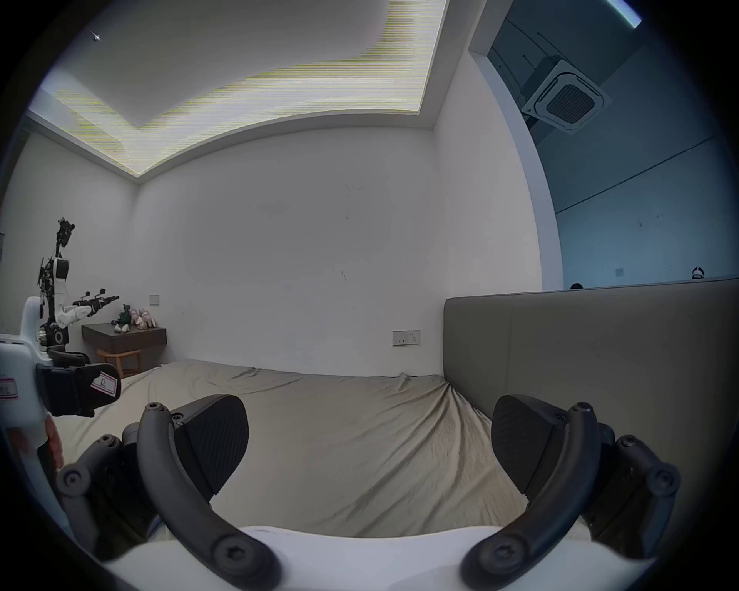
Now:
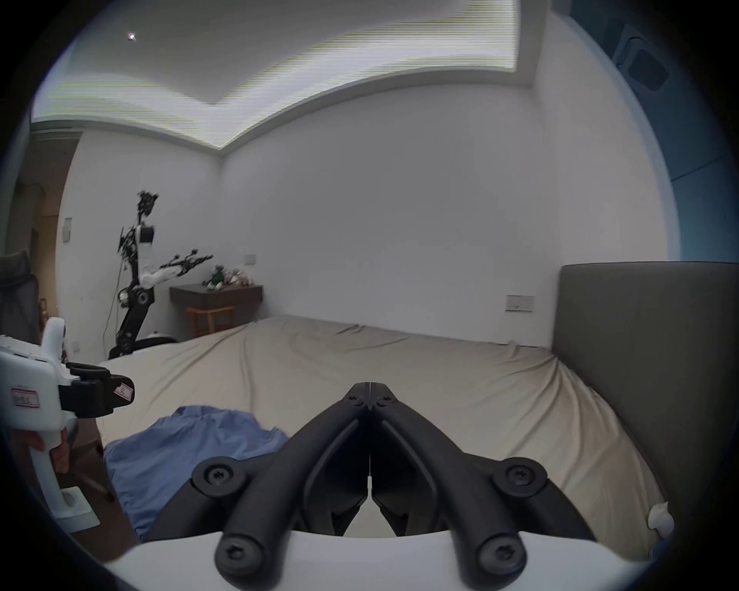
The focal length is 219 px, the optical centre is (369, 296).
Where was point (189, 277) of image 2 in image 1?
[98, 316]
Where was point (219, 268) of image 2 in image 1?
[127, 307]
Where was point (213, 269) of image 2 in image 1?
[120, 307]
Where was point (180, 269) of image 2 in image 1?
[90, 309]
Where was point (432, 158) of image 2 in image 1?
[323, 204]
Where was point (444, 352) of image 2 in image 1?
[333, 390]
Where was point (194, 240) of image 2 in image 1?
[105, 274]
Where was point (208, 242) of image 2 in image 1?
[117, 278]
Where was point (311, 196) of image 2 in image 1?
[211, 239]
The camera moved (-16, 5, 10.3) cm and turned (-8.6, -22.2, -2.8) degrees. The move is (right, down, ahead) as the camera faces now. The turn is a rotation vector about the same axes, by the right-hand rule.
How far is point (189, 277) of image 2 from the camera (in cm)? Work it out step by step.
Match in image 1: (98, 316)
Lens distortion: too large to triangulate
Estimated depth ~ 189.2 cm
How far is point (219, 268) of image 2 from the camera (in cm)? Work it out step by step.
Match in image 1: (127, 307)
Lens distortion: too large to triangulate
Estimated depth ~ 203.3 cm
